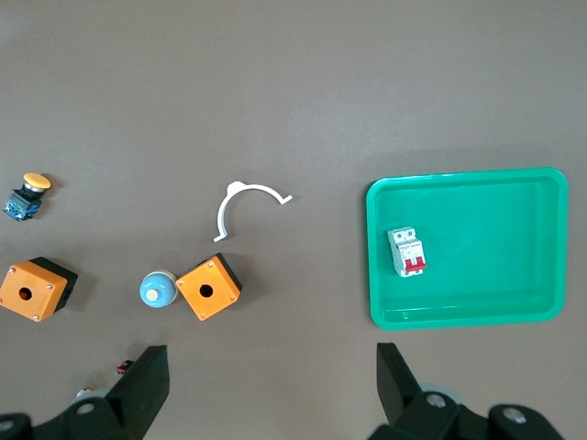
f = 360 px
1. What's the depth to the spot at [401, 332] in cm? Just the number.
64.0
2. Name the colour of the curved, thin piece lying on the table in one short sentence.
The curved, thin piece is white.
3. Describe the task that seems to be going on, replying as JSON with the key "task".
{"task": "sorting small parts from the table into a tray"}
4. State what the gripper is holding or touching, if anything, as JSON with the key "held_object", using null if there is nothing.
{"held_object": null}
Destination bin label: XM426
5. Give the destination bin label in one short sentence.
The destination bin label is XM426.
